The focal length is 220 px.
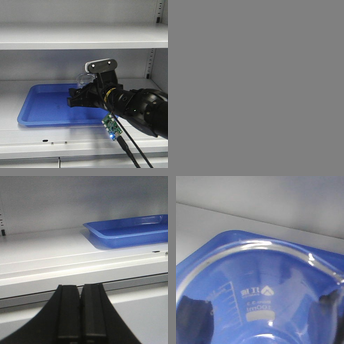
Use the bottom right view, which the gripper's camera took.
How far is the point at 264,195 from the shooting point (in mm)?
499

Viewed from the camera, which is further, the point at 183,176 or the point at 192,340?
the point at 183,176

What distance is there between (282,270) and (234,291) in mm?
26

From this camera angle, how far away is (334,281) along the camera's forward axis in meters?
0.096

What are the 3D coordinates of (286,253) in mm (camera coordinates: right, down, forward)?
(12, -3, 100)

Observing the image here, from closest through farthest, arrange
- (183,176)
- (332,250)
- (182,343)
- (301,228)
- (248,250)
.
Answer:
1. (182,343)
2. (248,250)
3. (332,250)
4. (301,228)
5. (183,176)

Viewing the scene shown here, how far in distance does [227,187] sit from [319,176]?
22.3 cm

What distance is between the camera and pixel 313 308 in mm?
102

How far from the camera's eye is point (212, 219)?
561 millimetres

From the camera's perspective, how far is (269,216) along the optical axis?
0.520 metres

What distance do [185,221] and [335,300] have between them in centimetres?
52.9

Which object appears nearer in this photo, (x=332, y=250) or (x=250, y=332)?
(x=250, y=332)

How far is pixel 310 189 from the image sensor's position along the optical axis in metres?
0.442

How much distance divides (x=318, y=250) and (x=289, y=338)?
269mm

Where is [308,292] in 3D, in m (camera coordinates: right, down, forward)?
(0.023, 0.015, 0.104)

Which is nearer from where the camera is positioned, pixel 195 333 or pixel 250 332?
pixel 195 333

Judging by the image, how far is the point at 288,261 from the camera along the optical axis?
10.2cm

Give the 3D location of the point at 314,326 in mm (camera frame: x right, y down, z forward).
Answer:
(25, 30, 100)

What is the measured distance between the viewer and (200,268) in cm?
9.8

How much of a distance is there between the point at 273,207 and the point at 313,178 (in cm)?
11.1

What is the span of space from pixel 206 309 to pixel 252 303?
0.090 ft

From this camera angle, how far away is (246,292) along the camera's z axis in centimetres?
11.5

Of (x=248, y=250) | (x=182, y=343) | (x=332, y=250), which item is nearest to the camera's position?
(x=182, y=343)
